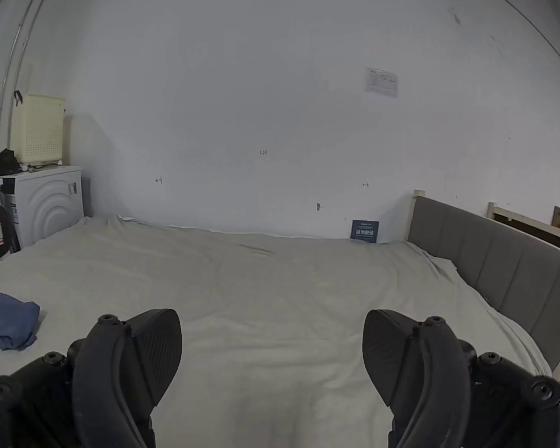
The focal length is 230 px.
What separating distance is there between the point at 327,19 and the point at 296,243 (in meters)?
1.371

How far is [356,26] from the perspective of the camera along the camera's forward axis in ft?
3.272

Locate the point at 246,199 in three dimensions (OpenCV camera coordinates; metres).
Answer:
(-0.194, -0.141, 1.290)

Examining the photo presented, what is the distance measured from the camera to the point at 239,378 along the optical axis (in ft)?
1.296

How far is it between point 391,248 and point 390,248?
0.045 feet

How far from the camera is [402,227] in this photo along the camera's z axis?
4.388ft

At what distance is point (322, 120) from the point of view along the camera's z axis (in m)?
1.174

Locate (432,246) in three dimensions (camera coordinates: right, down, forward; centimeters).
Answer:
(76.6, 12.6, 97.6)

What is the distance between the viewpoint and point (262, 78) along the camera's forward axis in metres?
1.106

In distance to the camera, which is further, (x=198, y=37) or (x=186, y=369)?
(x=198, y=37)

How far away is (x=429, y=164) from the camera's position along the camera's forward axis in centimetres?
123.2

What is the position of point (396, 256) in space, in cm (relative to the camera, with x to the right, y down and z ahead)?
(57.9, 17.1, 103.9)

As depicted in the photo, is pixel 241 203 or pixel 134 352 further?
pixel 241 203

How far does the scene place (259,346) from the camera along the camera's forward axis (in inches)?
19.32

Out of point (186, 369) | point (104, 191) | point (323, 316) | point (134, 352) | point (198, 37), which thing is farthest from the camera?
point (104, 191)

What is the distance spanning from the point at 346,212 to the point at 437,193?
2.229 ft

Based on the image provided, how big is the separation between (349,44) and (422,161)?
0.856 metres

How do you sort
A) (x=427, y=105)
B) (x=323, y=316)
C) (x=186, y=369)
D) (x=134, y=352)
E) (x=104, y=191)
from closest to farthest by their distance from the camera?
(x=134, y=352), (x=186, y=369), (x=323, y=316), (x=427, y=105), (x=104, y=191)

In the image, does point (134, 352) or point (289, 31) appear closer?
point (134, 352)

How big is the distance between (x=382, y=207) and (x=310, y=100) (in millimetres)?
768

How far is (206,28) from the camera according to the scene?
39.28 inches

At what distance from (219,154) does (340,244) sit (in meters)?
0.849

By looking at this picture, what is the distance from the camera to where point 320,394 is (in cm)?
37.0
